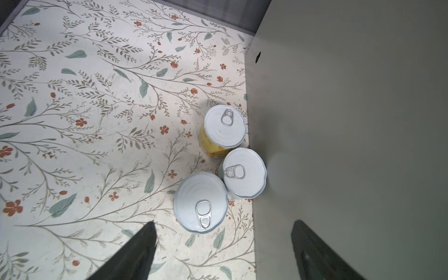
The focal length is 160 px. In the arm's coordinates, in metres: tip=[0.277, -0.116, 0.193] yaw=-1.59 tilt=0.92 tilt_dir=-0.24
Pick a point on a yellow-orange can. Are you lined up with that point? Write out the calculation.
Yellow-orange can: at (223, 128)
Going straight down, the gripper lands at: (195, 223)
Error right in the image ≈ 0.035 m
Error up in the image ≈ 0.133 m
Image right, in the arm's axes = (cos(yaw), sin(yaw)) = (cos(-1.59), sin(-1.59)) = (-0.019, -1.000)
Image up, in the arm's axes = (-sin(yaw), cos(yaw)) = (1.000, -0.019)
Move = error right × image right + error up × image up = 0.035 × (-0.019, -1.000) + 0.133 × (1.000, -0.019) = (0.132, -0.038) m
Target = tip + move = (0.277, -0.116) + (0.132, -0.038) = (0.409, -0.154) m
Length of the move = √(0.132² + (-0.038)²) = 0.137 m
Lined up (within 0.02 m)? 0.137 ≥ 0.02, so no
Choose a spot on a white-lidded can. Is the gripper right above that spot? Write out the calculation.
White-lidded can: at (243, 172)
Going straight down, the gripper lands at: (195, 223)
Error right in the image ≈ 0.069 m
Error up in the image ≈ 0.066 m
Image right, in the arm's axes = (cos(yaw), sin(yaw)) = (cos(-1.59), sin(-1.59)) = (-0.019, -1.000)
Image up, in the arm's axes = (-sin(yaw), cos(yaw)) = (1.000, -0.019)
Move = error right × image right + error up × image up = 0.069 × (-0.019, -1.000) + 0.066 × (1.000, -0.019) = (0.065, -0.070) m
Target = tip + move = (0.277, -0.116) + (0.065, -0.070) = (0.342, -0.186) m
Length of the move = √(0.065² + (-0.070)²) = 0.096 m
Lined up (within 0.02 m)? 0.096 ≥ 0.02, so no
